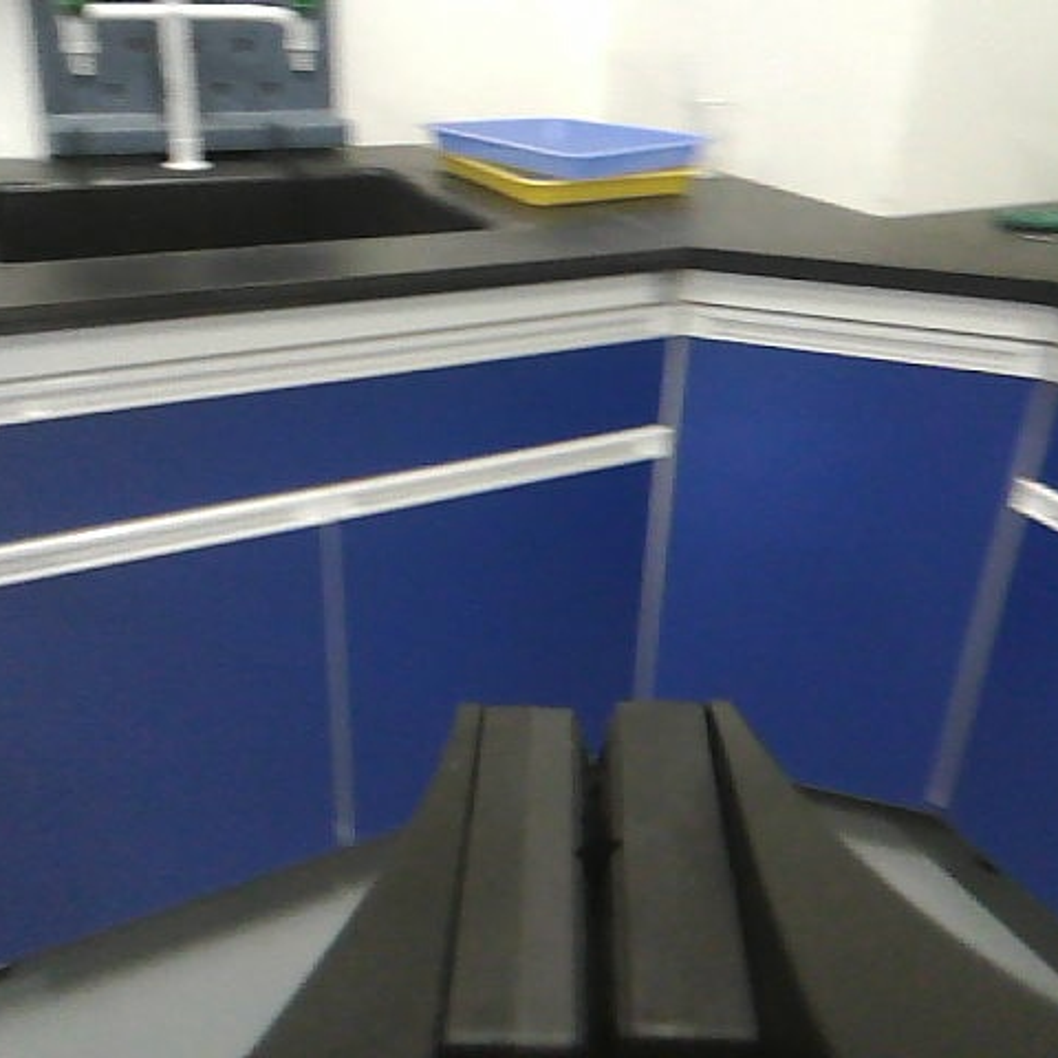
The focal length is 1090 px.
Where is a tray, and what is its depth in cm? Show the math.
Position in the image: (527, 188)
Edges: (469, 179), (687, 191)
Size in pixels = sqrt((687 - 469)**2 + (191 - 179)**2) = 218 px
Actual size ~ 27.7 cm
Distance = focal length * actual size / size in pixels = 1090 * 27.7 / 218 = 138.5 cm
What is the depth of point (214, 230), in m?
1.40
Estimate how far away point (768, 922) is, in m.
0.08
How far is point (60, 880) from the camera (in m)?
1.11
